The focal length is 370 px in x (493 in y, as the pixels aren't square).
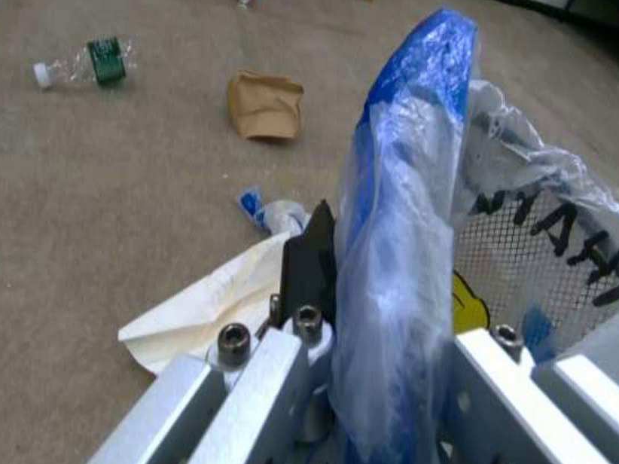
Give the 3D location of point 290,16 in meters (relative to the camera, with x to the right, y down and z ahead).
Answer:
(-0.061, -0.526, 1.194)

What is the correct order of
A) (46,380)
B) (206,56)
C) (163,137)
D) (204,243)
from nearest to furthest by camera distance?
(46,380), (204,243), (163,137), (206,56)

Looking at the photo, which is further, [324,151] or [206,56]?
[206,56]

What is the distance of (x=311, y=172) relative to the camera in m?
0.752

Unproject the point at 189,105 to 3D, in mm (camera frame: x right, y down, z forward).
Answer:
(-251, -200, 772)

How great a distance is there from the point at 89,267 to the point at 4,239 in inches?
4.43

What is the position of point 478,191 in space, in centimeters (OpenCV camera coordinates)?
(8.6, -1.5, 18.5)

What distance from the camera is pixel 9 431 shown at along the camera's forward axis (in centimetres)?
37.1

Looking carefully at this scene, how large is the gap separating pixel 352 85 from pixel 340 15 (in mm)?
399

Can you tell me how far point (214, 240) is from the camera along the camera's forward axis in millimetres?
583

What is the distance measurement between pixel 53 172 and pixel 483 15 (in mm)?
2024

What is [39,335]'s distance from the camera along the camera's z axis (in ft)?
1.414

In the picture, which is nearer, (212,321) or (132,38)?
(212,321)

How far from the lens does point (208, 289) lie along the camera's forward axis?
1.581ft

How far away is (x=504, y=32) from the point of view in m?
1.823

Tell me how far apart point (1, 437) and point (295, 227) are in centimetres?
40.0

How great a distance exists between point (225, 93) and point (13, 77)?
0.390 m

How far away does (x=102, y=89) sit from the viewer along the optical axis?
72.1 cm

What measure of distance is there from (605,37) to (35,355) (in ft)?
10.812

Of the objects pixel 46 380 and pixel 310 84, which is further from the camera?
pixel 310 84

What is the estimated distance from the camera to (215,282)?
0.491m

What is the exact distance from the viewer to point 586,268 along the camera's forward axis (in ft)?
0.575

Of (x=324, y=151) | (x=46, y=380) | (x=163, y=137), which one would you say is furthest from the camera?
(x=324, y=151)
